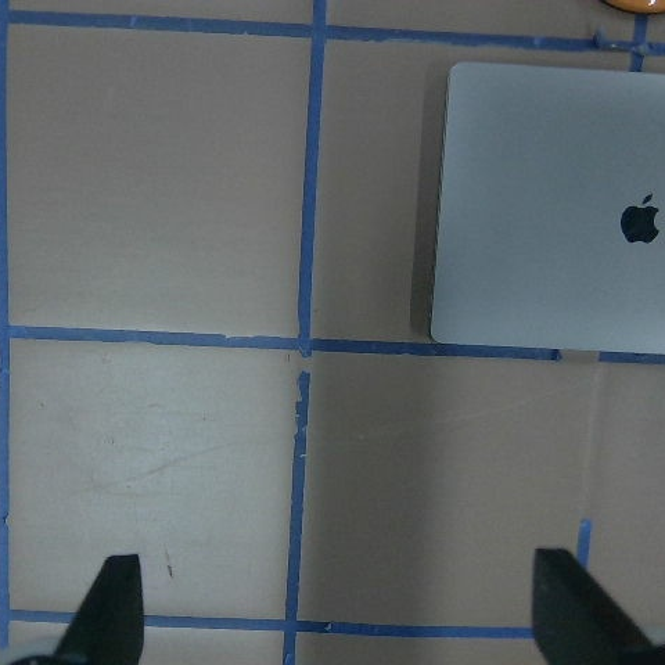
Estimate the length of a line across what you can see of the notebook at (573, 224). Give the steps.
Actual size ≈ 21.7 cm
Opposite edges: (566, 351), (583, 69)
Size in pixels = √((583 − 566)² + (351 − 69)²) = 283 px
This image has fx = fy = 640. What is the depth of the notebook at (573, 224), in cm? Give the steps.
Depth = focal length × actual size ÷ size in pixels = 640 × 21.7 ÷ 283 = 49.1 cm
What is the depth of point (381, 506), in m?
0.535
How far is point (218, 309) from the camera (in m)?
0.517
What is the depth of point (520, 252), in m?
0.503
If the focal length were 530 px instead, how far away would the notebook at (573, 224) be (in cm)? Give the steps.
Depth = focal length × actual size ÷ size in pixels = 530 × 21.7 ÷ 283 = 40.6 cm
